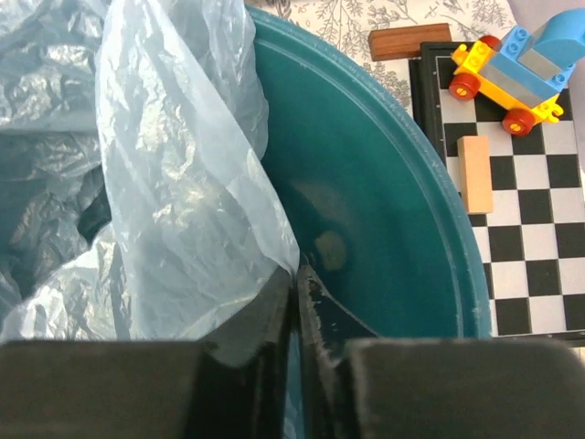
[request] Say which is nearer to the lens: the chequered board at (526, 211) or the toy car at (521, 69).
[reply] toy car
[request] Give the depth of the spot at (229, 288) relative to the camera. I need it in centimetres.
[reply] 15.1
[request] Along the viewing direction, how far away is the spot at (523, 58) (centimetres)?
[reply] 33.1
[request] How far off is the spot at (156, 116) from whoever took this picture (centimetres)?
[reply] 13.0
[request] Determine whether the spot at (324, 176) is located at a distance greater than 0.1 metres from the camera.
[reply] yes
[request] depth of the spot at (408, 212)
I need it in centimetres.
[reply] 15.9
